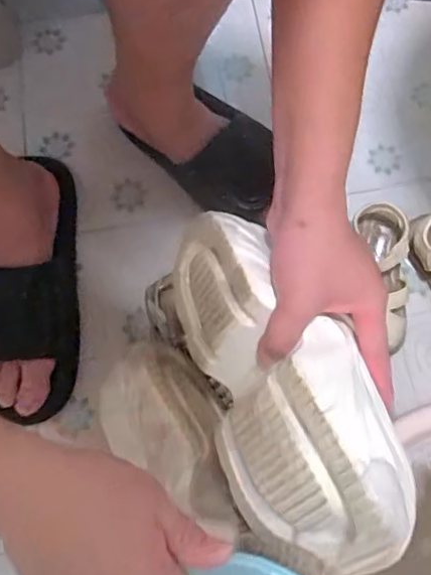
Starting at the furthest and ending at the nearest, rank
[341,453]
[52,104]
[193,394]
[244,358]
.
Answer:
[52,104] → [193,394] → [244,358] → [341,453]

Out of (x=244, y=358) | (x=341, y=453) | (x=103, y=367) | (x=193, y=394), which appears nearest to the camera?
(x=341, y=453)

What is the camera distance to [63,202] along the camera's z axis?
0.63 m

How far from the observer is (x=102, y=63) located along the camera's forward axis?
2.246 ft

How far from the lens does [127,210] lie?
63.0 cm

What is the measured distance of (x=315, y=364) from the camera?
363 mm

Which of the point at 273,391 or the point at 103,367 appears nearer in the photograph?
the point at 273,391

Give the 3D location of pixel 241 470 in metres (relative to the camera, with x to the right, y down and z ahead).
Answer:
(0.019, 0.126, 0.411)

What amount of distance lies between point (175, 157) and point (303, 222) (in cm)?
25.6

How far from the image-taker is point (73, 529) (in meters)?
0.33

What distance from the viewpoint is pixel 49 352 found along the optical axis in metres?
0.57

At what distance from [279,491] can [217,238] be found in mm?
180

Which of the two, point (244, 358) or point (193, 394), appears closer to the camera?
point (244, 358)

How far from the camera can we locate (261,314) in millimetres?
401

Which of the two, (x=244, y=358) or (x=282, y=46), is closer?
(x=282, y=46)

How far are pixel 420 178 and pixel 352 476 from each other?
0.42 meters

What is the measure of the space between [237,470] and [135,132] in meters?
0.37

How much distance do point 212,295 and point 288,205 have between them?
10.0 centimetres

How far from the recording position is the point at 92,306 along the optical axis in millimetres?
607

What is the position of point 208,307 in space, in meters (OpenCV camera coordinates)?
(-0.004, 0.014, 0.445)

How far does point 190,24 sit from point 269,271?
0.604ft

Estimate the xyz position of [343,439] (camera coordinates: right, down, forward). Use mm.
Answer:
(74, 86, 332)

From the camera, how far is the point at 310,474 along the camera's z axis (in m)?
0.35
